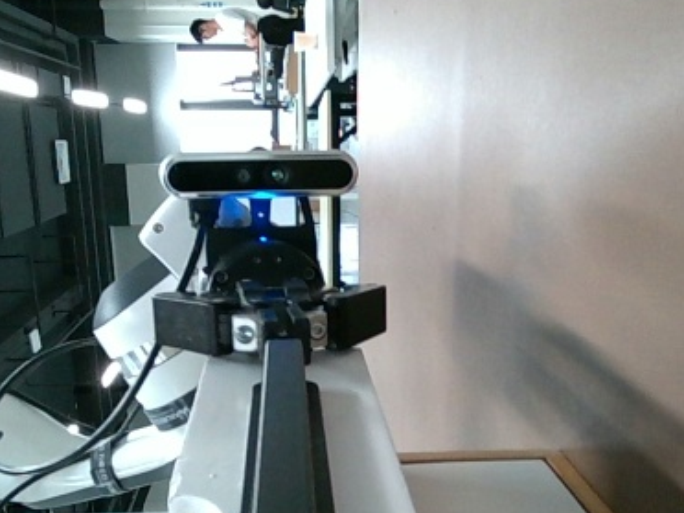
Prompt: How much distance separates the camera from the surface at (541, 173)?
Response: 18 inches.

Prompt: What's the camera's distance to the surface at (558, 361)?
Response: 17 inches.

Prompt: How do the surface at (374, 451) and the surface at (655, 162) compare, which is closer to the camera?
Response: The surface at (374, 451).

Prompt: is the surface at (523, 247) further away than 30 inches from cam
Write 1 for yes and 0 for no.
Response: 0

